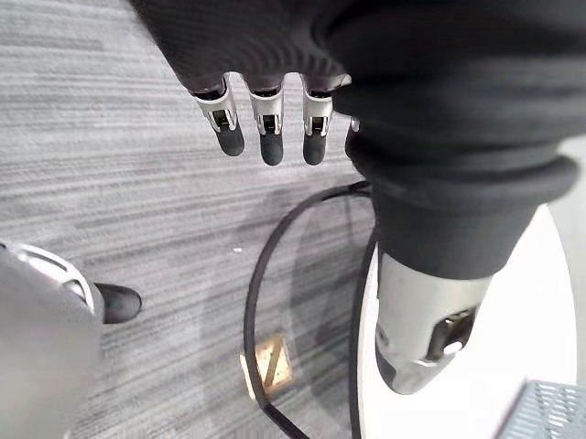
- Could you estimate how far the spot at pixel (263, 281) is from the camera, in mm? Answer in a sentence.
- Relative to the camera, the spot at pixel (263, 281) sits at a depth of 642 mm.
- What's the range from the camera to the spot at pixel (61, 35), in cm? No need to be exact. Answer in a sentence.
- The z-distance from the camera to the spot at pixel (61, 35) is 50 cm.
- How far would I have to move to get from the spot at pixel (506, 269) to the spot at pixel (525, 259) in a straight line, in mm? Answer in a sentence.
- Going straight from the spot at pixel (506, 269) to the spot at pixel (525, 259) covers 70 mm.
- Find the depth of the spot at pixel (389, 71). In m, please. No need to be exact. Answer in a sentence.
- The spot at pixel (389, 71) has a depth from the camera of 0.05 m.
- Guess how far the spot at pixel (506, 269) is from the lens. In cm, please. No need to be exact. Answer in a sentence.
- The z-distance from the camera to the spot at pixel (506, 269) is 49 cm.
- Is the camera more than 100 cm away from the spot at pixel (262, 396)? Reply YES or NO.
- NO
